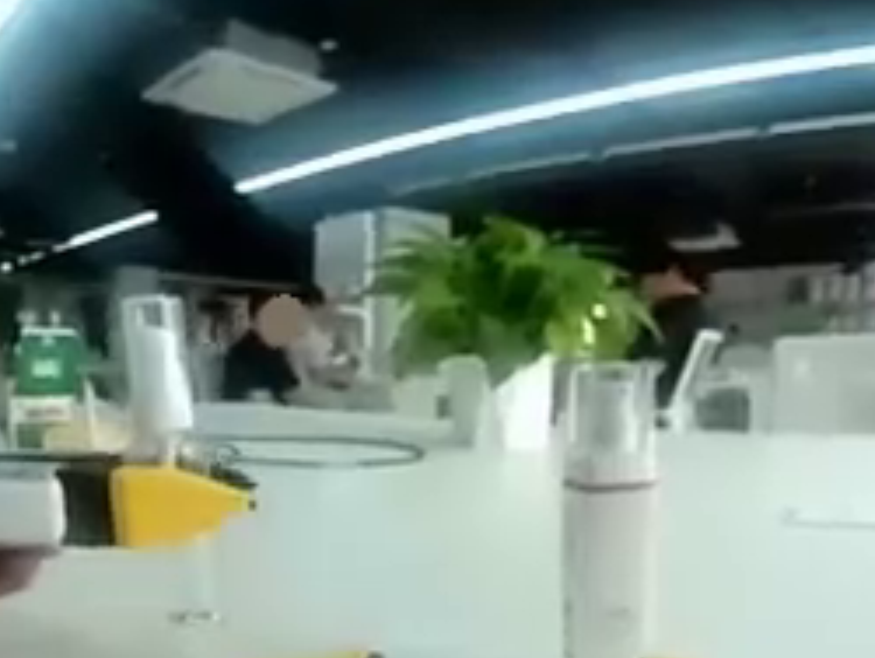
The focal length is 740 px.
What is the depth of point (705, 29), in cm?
361.7
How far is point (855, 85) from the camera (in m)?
4.12
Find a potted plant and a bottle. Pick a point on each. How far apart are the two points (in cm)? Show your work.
Potted plant: pixel (505, 295), depth ≈ 94.8 cm
Bottle: pixel (614, 393), depth ≈ 25.2 cm
Offset across the image ≈ 7.7 cm
Depth offset = 94.8 - 25.2 = 69.6 cm
Distance = sqrt(offset across the image^2 + depth offset^2) = sqrt(7.7^2 + 69.6^2) = 70.0 cm
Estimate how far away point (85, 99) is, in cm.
390.5
